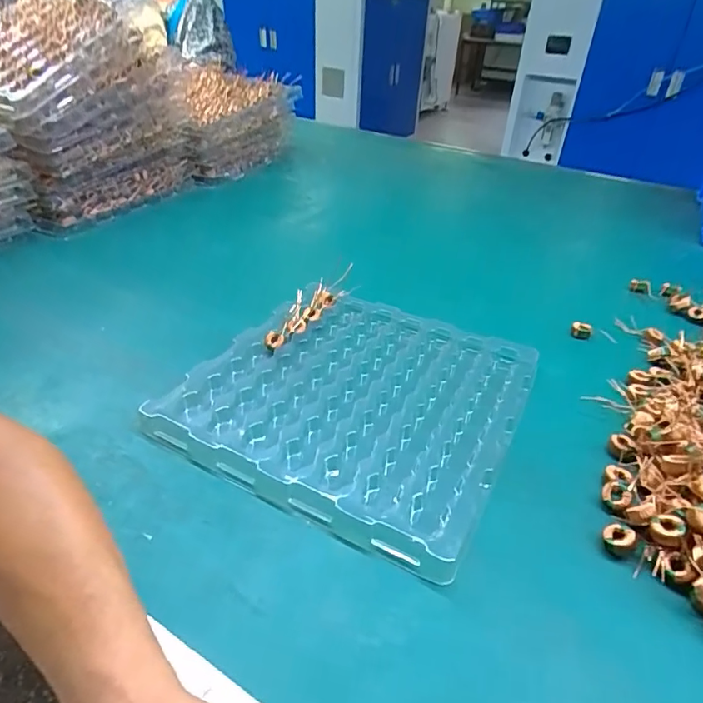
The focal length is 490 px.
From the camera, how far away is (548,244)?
3.965 feet

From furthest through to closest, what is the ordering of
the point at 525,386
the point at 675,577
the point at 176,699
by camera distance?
the point at 525,386 > the point at 675,577 > the point at 176,699

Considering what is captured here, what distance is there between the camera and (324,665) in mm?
288

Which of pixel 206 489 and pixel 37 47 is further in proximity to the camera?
pixel 37 47

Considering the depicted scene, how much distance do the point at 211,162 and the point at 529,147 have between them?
2136mm

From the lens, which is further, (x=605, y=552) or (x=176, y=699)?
(x=605, y=552)

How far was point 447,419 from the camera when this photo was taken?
43.9cm

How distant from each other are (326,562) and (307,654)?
60 mm

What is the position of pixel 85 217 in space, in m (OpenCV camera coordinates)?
(-0.411, -0.207, 0.763)

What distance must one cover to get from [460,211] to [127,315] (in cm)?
88.3

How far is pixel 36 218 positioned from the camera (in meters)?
0.74

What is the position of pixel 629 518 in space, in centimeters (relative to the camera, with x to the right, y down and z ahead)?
(20.8, 12.5, 37.0)

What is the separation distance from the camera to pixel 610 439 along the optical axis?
1.439 ft

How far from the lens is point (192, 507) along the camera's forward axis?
0.37 metres

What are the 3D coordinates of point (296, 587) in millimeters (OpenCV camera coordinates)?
(-37, 156, 326)

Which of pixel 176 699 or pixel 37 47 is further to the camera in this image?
pixel 37 47

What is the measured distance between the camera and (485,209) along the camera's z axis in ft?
3.88

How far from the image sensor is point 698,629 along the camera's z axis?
31.9cm

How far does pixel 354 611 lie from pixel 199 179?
0.85m

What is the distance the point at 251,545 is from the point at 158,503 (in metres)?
0.08

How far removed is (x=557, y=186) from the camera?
1082 mm

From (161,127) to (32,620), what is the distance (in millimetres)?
821

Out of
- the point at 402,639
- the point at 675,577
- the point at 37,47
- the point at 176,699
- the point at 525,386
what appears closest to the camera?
the point at 176,699
